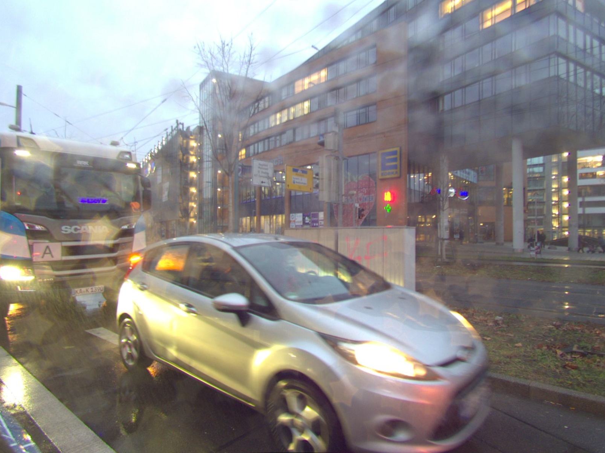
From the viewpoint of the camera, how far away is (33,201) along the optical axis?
712cm

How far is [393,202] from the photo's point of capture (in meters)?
39.6

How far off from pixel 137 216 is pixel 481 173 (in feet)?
226

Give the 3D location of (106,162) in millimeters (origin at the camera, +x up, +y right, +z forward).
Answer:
(1170, -3678, 7006)

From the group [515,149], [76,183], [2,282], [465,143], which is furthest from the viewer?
[465,143]

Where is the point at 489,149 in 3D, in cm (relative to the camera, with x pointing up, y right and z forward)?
(746, 1860, 3795)

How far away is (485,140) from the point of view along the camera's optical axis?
34.6m

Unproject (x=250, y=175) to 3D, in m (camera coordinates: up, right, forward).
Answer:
(7.81, -8.27, 59.71)

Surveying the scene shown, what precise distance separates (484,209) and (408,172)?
98.1ft

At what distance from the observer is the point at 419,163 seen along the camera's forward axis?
4514 cm

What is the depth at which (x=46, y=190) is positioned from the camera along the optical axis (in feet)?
24.8

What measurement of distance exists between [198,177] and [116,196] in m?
71.8

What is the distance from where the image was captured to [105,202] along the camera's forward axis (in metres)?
6.84

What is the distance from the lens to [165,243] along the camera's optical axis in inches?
149

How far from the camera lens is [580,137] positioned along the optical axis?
3332cm

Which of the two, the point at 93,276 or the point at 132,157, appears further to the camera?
the point at 132,157

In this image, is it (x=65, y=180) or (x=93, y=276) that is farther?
(x=65, y=180)

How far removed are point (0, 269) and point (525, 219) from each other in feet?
117

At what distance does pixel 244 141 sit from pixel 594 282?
12505 millimetres

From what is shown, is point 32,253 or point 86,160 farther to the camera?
point 86,160

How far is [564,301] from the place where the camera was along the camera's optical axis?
9181 mm

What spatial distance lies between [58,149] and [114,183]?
1712 millimetres

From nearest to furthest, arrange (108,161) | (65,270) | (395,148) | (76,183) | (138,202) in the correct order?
(65,270) < (108,161) < (138,202) < (76,183) < (395,148)
